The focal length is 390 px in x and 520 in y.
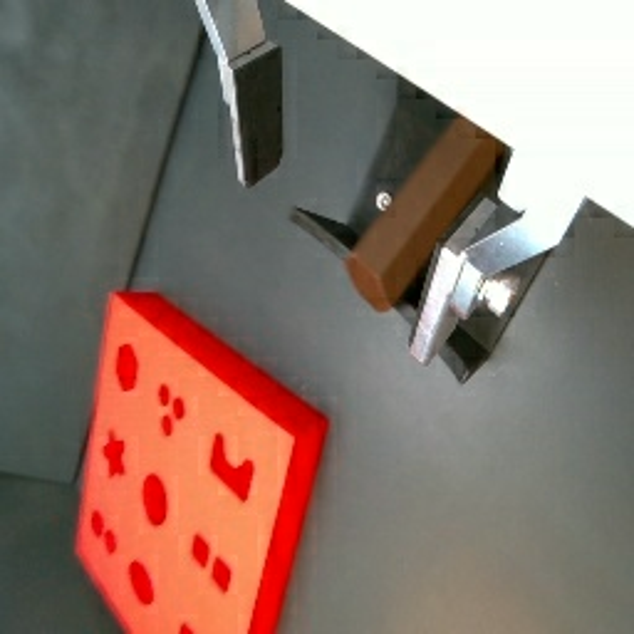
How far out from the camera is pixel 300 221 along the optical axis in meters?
0.231

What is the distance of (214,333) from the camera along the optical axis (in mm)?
371

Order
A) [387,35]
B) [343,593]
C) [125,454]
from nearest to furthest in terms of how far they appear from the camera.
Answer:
1. [387,35]
2. [343,593]
3. [125,454]

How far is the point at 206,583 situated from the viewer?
314 mm

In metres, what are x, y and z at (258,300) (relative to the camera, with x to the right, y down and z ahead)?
(-0.044, -0.013, 0.341)

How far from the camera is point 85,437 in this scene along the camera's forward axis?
0.497 metres

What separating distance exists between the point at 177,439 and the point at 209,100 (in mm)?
236

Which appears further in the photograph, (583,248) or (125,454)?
(125,454)

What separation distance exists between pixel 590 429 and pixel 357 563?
0.568ft

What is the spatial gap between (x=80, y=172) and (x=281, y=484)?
0.308 meters

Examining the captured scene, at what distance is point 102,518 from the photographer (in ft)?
1.362

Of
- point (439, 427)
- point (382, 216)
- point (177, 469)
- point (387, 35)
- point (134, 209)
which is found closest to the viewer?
point (387, 35)

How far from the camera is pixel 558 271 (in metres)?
0.222

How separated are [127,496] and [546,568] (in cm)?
34.6

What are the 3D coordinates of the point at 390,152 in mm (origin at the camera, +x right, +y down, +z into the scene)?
(56, -87, 267)

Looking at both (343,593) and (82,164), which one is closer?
(343,593)

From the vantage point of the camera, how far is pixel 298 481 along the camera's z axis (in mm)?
290

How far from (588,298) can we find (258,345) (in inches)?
9.42

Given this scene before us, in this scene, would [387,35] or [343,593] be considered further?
[343,593]

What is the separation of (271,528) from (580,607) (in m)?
0.192

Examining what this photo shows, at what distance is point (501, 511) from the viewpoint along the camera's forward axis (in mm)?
242

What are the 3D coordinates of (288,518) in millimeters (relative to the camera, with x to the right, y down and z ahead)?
(-16, 113, 293)

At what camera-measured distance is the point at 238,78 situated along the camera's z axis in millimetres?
119
